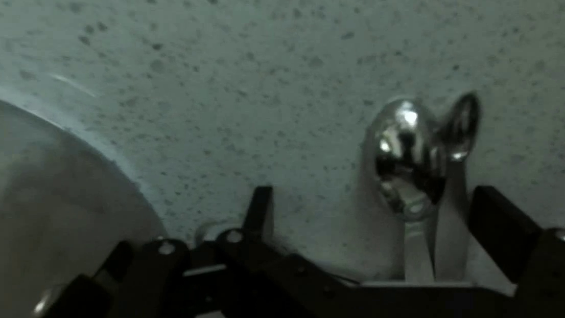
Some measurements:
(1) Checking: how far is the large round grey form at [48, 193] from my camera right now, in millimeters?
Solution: The large round grey form at [48, 193] sits about 107 millimetres away.
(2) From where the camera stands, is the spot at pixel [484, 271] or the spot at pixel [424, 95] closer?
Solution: The spot at pixel [424, 95], I think.
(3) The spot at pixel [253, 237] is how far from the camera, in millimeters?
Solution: It's about 116 millimetres away.
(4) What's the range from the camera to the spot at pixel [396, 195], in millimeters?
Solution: Roughly 147 millimetres.
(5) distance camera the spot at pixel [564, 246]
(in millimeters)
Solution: Depth: 106 millimetres.
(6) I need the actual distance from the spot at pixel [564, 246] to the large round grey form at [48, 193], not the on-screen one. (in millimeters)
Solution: Approximately 148 millimetres.
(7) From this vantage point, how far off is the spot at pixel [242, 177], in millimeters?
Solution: It's about 152 millimetres away.
